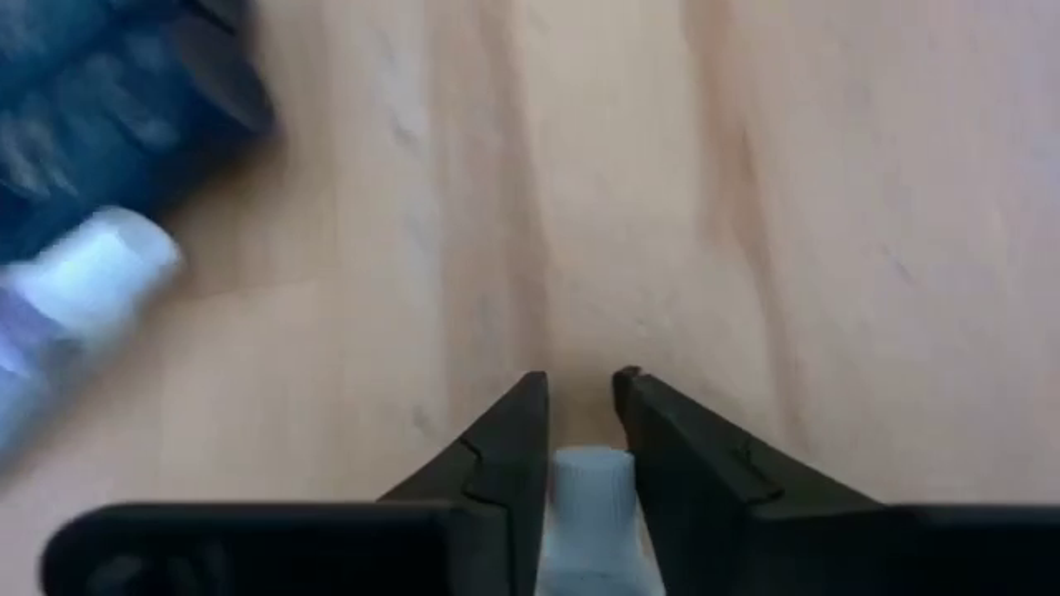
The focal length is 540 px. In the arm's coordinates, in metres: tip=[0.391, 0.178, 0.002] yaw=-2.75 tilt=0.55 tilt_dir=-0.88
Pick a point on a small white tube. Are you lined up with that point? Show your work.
Small white tube: at (593, 512)
Where the gripper would land: (584, 392)
Offset right in the picture: about 0.002 m
Offset up in the picture: about -0.021 m
Picture right, in the arm's axes = (cos(yaw), sin(yaw)) = (cos(-2.75), sin(-2.75)) = (-0.924, -0.382)
Picture up, in the arm's axes = (-sin(yaw), cos(yaw)) = (0.382, -0.924)
Move = offset right * picture right + offset up * picture up = 0.002 * (-0.924, -0.382) + (-0.021) * (0.382, -0.924) = (-0.010, 0.019) m
Goal = tip + move = (0.391, 0.178) + (-0.010, 0.019) = (0.381, 0.197) m
Distance to move = sqrt((-0.010)^2 + 0.019^2) = 0.021 m
Lined up (within 0.02 m)? 0.021 >= 0.02, so no
